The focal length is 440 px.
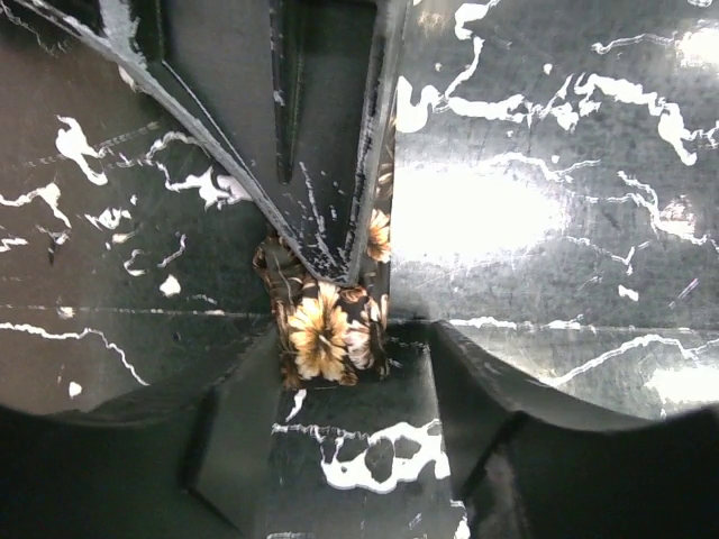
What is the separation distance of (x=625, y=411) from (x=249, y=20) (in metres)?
0.182

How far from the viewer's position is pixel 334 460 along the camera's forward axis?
0.159m

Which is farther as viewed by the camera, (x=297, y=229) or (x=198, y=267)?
(x=198, y=267)

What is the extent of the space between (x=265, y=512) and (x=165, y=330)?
0.248ft

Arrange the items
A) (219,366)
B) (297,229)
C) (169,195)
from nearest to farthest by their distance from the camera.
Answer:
(219,366) < (297,229) < (169,195)

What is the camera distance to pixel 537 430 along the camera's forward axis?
6.5 cm

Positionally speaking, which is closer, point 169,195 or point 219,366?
point 219,366

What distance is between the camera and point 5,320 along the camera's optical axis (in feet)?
0.479

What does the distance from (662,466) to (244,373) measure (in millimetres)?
81

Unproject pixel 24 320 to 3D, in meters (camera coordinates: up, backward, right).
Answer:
(-0.016, -0.147, -0.114)

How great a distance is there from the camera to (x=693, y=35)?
0.158 metres

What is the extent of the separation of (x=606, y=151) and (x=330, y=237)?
110 mm

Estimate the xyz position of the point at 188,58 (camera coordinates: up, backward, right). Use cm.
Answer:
(5.1, -10.3, -4.1)

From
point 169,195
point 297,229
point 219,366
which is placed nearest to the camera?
point 219,366

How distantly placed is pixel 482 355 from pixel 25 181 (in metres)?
0.154

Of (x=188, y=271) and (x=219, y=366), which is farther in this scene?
(x=188, y=271)

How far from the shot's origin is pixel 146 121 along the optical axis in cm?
14.4

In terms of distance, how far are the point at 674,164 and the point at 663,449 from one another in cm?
16.0

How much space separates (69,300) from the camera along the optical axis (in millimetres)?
147

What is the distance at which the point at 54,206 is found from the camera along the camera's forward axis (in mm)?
144

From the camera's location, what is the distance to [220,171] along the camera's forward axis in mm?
148

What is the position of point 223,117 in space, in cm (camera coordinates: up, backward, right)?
(3.9, -10.9, -3.5)

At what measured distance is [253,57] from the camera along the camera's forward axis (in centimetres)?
10.1
